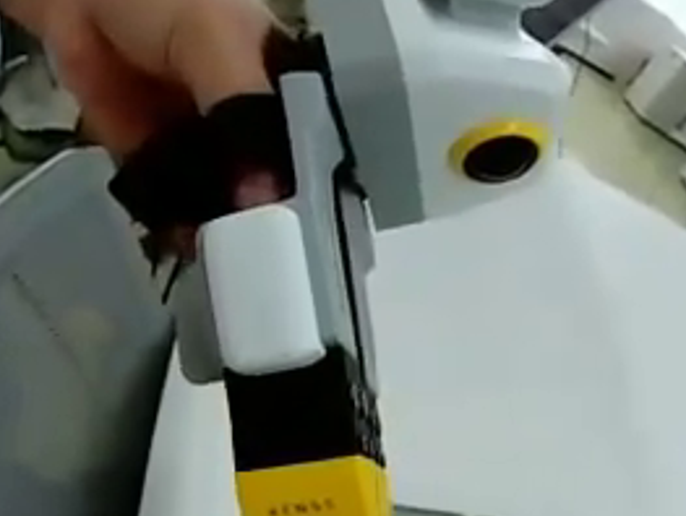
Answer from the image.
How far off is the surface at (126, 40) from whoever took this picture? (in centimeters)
14.1 cm.
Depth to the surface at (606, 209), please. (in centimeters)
79.6 cm.
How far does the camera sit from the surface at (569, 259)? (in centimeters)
64.6 cm.
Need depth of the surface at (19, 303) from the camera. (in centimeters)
24.2 cm.
